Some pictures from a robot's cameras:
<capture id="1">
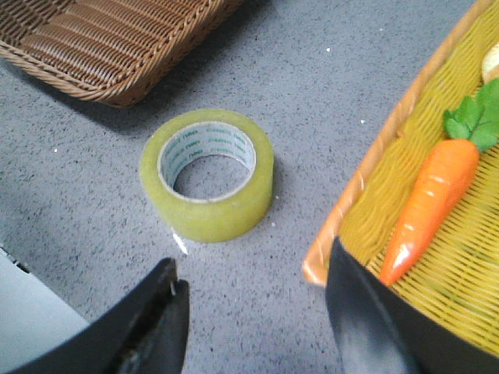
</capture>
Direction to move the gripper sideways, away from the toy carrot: left.
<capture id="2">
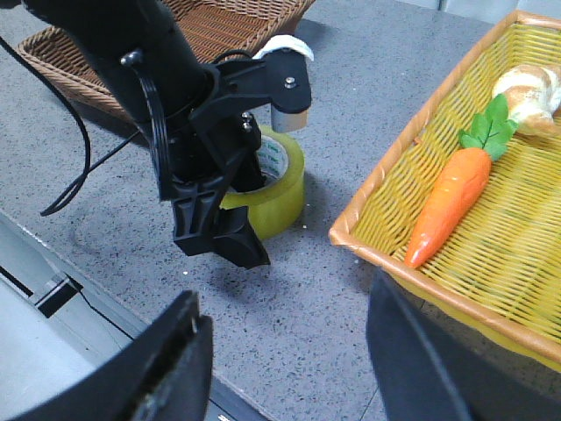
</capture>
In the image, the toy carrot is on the right.
